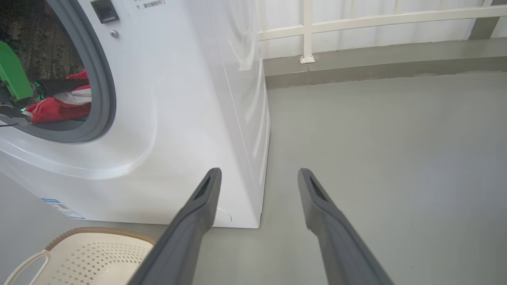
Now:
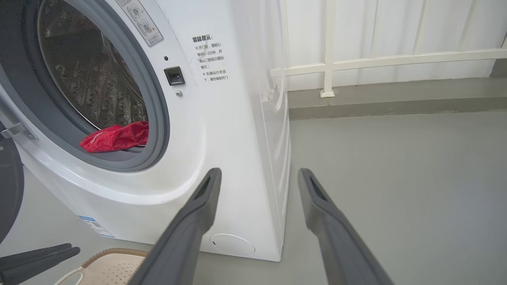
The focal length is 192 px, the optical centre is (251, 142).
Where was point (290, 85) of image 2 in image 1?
[269, 52]
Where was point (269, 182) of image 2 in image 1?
[238, 143]
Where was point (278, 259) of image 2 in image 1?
[256, 225]
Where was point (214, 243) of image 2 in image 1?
hidden
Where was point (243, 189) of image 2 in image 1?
[208, 152]
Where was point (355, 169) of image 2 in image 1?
[334, 134]
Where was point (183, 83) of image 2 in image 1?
[116, 19]
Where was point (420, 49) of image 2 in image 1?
[402, 9]
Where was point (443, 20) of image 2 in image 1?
out of view
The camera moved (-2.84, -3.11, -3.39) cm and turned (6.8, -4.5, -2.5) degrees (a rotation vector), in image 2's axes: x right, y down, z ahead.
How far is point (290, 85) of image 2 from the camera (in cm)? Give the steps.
Same point in image 1: (269, 52)
Lens distortion: small
With the camera's turn undone = (269, 52) rotated by (-6.8, 4.5, 2.5) degrees = (286, 79)
Disparity in y = 79 - 85 = -6 px, too small to triangulate
Depth ≈ 106.8 cm
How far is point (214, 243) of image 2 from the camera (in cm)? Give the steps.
Same point in image 1: hidden, so can't triangulate
Depth ≈ 43.9 cm
